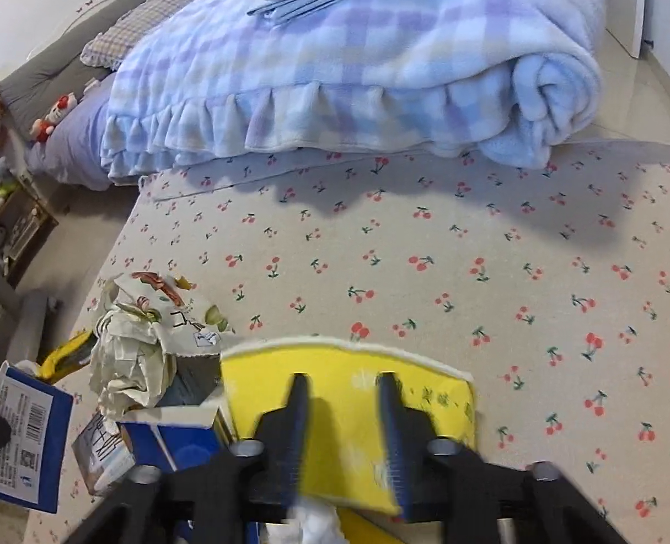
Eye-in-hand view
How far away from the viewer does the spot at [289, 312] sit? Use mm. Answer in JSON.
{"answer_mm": 235}
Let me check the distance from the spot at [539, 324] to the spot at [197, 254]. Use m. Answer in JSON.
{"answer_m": 0.283}
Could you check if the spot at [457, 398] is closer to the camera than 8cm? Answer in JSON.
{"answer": false}
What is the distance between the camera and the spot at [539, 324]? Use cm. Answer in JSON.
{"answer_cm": 17.8}
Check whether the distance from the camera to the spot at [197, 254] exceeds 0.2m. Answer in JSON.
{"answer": true}
